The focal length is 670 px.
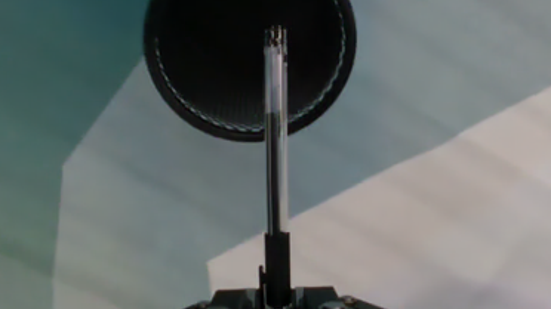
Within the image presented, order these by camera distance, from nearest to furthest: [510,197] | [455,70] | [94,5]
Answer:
[94,5]
[455,70]
[510,197]

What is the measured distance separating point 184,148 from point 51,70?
0.088 m

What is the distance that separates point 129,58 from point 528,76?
23.4 centimetres

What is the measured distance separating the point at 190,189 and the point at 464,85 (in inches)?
6.98

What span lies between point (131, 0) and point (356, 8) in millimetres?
126

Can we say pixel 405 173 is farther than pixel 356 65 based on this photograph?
Yes

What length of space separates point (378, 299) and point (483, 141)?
127 millimetres

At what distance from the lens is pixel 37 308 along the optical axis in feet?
1.440

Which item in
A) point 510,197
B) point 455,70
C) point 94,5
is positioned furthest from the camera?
point 510,197

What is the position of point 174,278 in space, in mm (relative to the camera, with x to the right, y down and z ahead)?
(-66, 80, 436)

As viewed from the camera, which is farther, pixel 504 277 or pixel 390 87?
pixel 504 277

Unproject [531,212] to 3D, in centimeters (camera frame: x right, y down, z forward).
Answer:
(16.4, 3.7, 43.1)

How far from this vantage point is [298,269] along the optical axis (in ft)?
1.437

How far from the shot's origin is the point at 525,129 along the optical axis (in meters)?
0.409

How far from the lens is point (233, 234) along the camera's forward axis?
426 mm

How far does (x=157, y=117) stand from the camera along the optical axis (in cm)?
39.4

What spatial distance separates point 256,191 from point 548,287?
0.688 ft

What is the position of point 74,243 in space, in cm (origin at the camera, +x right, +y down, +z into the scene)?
(-12.6, 5.5, 42.3)

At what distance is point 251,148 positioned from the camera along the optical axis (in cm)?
40.5

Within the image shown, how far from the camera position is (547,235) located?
17.27 inches

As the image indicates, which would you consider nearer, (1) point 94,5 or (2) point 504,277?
(1) point 94,5

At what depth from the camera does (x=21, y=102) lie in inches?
15.23

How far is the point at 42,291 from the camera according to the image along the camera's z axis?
43.4 centimetres
